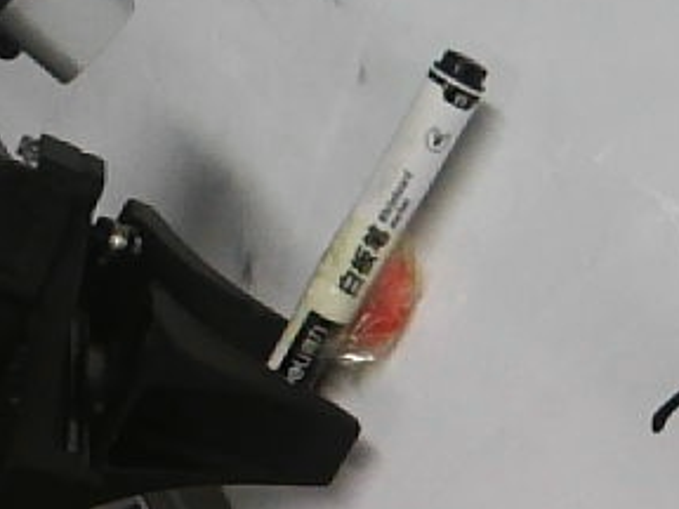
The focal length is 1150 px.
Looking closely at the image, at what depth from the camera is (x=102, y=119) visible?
466 mm

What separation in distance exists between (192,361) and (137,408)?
1.7cm

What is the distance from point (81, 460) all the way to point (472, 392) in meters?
0.11

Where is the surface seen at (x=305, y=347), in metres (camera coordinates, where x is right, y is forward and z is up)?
(-0.009, 0.318, -0.026)

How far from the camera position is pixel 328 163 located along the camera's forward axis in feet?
1.19

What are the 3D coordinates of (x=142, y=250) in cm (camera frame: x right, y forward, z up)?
(-5.4, 31.8, 0.1)

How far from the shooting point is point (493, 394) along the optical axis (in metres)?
0.30

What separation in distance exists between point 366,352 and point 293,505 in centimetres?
5.4

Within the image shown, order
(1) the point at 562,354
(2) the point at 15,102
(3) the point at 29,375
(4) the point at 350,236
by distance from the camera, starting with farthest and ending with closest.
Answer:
(2) the point at 15,102
(4) the point at 350,236
(1) the point at 562,354
(3) the point at 29,375

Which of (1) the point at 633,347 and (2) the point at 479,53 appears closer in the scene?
(1) the point at 633,347

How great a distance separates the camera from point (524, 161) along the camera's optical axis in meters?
0.31

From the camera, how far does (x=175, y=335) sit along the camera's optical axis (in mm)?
283

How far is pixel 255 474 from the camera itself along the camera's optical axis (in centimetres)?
30.0

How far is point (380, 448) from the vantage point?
324mm

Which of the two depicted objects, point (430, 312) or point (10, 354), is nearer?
point (10, 354)

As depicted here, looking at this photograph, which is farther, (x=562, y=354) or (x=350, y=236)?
(x=350, y=236)

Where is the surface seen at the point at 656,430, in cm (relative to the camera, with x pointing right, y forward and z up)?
(7.3, 26.5, -4.1)

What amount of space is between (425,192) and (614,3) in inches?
2.78

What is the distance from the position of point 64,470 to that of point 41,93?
0.30 m

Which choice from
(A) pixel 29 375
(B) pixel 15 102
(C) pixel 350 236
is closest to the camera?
(A) pixel 29 375

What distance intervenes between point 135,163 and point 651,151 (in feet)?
0.74

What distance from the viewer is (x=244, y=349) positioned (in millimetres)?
320

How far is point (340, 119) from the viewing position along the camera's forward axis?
364 mm
